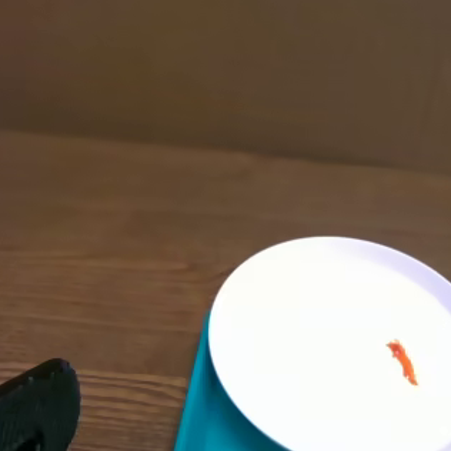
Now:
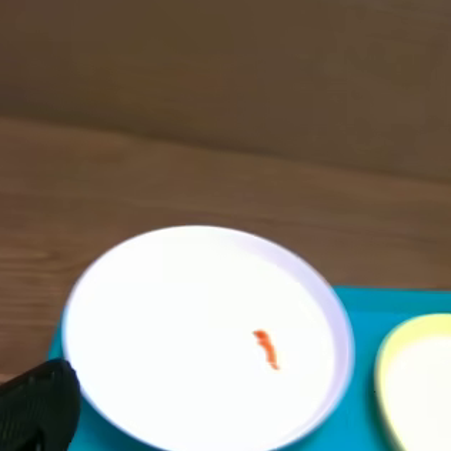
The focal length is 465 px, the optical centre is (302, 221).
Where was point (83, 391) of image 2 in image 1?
[226, 396]
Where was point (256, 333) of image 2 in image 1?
[390, 345]
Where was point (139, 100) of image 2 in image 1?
[261, 120]
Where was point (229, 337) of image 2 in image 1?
[363, 349]
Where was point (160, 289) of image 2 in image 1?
[293, 298]
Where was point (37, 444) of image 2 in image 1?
on the gripper
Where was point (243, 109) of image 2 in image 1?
[361, 121]
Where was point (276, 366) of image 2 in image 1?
[413, 380]
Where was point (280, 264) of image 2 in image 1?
[412, 275]
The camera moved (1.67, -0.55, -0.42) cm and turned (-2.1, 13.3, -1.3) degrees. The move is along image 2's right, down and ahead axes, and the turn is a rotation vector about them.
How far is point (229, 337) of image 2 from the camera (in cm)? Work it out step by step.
Match in image 1: (363, 349)
Lens distortion: small
Without the rotation = (363, 349) rotated by (2.1, -13.3, 1.3) degrees = (252, 331)
Parallax in x = 252 - 229 = 23 px
Pixels from centre = 252 - 302 = -50 px
Depth = (focal length × move right - pixels from centre × move ahead) / parallax = (465 × 1.67 - (-50) × (-0.42)) / 23 = (776.55 - 21) / 23 = 755.55 / 23 = 32.9 cm
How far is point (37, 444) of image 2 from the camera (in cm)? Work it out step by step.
Match in image 1: it moves with the camera, so can't triangulate
Depth by eye ≈ 8.2 cm
